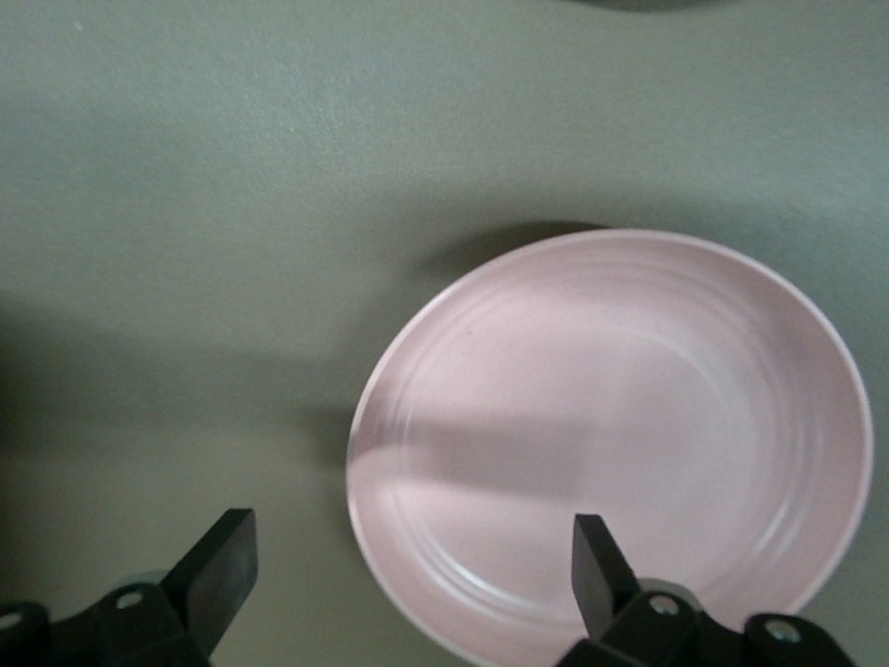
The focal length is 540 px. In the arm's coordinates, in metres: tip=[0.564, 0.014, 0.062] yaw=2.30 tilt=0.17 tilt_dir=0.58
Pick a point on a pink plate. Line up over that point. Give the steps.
Pink plate: at (636, 378)
Spot straight below the gripper: (428, 444)
Offset right in the image ≈ 0.086 m
Offset up in the image ≈ 0.029 m
Image right, in the arm's axes = (cos(yaw), sin(yaw)) = (cos(2.30), sin(2.30)) = (-0.666, 0.746)
Image up, in the arm's axes = (-sin(yaw), cos(yaw)) = (-0.746, -0.666)
Move = offset right × image right + offset up × image up = 0.086 × (-0.666, 0.746) + 0.029 × (-0.746, -0.666) = (-0.079, 0.045) m
Target = tip + move = (0.564, 0.014) + (-0.079, 0.045) = (0.485, 0.059) m
Distance to move = √((-0.079)² + 0.045²) = 0.091 m
Lined up before the move (within 0.02 m)? 0.091 ≥ 0.02, so no
